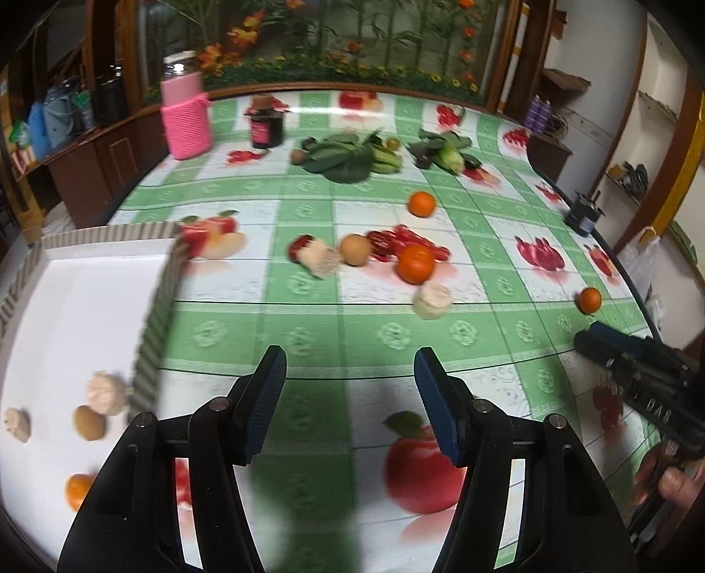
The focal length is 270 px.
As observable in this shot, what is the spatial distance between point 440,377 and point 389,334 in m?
0.103

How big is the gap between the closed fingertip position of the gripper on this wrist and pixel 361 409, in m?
0.047

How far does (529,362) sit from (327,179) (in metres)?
0.301

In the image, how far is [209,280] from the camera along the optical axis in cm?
20.7

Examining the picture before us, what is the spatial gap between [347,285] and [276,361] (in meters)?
0.122

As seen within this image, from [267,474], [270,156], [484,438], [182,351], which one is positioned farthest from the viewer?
[270,156]

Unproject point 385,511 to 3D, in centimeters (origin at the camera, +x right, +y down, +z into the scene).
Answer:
(2.0, 12.6, 11.5)

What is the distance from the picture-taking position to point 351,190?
312 mm

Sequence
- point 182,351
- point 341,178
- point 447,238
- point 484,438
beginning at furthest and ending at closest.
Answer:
point 341,178
point 447,238
point 182,351
point 484,438

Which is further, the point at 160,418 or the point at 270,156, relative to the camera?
the point at 270,156

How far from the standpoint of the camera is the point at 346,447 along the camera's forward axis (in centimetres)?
13.8

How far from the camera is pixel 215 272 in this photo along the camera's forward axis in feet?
0.699

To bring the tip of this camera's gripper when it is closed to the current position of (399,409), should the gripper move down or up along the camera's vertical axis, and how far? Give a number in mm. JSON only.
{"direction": "down", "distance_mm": 41}

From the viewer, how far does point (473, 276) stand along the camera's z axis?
0.792ft

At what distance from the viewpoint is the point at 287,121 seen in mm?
456

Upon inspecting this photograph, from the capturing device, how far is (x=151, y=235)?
0.197 m

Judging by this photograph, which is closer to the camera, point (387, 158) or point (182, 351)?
point (182, 351)

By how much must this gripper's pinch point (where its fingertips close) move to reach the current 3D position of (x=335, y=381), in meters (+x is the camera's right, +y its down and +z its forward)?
(-0.009, 0.025, 0.036)

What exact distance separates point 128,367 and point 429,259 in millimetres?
249

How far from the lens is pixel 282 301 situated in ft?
0.663

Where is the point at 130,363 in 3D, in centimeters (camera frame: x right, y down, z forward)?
(-15.9, 5.5, 14.4)

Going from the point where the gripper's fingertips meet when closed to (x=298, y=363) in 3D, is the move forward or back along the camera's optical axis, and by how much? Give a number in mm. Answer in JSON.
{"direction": "forward", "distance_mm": 41}

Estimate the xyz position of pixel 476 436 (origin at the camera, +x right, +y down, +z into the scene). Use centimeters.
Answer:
(3.8, 4.4, 6.5)

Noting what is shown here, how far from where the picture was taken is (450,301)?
200 millimetres

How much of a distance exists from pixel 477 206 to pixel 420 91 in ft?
3.598

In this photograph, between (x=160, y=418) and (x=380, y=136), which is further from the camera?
(x=380, y=136)

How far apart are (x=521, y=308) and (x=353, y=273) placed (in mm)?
164
